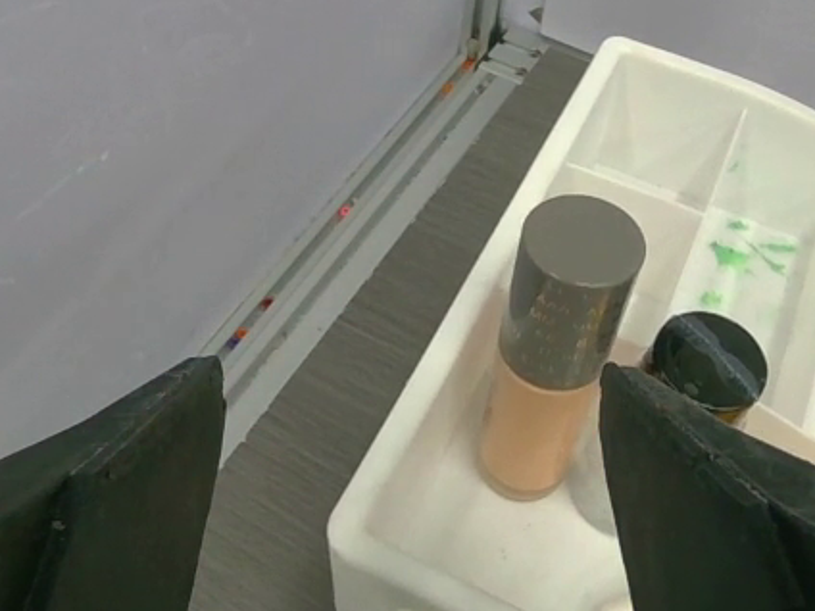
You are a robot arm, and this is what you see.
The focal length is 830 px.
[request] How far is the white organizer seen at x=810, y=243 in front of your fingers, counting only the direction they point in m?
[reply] 0.148
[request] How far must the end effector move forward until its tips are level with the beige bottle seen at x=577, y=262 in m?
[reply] 0.046
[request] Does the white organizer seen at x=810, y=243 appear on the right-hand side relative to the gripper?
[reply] Yes.
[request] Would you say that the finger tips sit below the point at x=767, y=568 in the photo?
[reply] No.
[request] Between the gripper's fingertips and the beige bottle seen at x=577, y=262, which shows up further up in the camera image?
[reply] The beige bottle seen at x=577, y=262.
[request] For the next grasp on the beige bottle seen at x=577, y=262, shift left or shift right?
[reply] right
